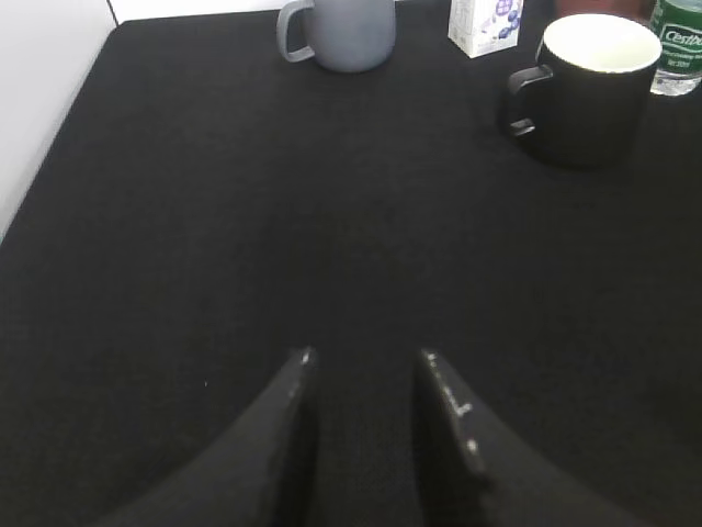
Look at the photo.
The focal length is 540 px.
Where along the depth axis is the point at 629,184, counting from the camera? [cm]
Close to 40.2 cm.

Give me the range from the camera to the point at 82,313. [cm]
I'd say 34.2 cm.

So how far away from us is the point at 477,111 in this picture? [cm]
Close to 47.7 cm.

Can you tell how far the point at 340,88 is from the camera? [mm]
I'd say 509 mm.

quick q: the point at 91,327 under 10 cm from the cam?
No.

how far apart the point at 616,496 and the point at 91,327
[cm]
Close to 30.3 cm.

